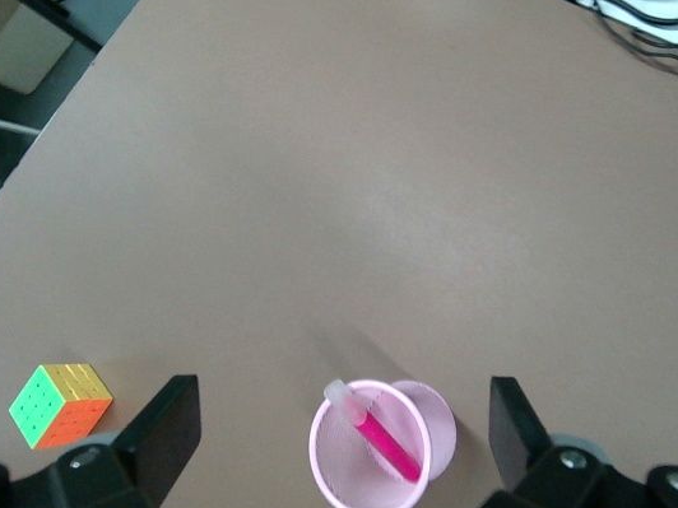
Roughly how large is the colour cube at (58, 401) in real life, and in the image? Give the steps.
Real size ~ 8.9 cm
Opposite edges: (38, 367), (80, 437)
Size in the image = sqrt((80 - 38)**2 + (437 - 367)**2) = 82 px
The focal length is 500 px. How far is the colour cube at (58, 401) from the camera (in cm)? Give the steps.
Depth = focal length * real size / size in the image = 500 * 8.9 / 82 = 54.3 cm
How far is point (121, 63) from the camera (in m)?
0.69
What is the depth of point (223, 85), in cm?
60.3
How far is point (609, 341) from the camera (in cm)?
38.4
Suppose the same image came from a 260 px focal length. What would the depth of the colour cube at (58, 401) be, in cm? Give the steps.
Depth = focal length * real size / size in the image = 260 * 8.9 / 82 = 28.2 cm
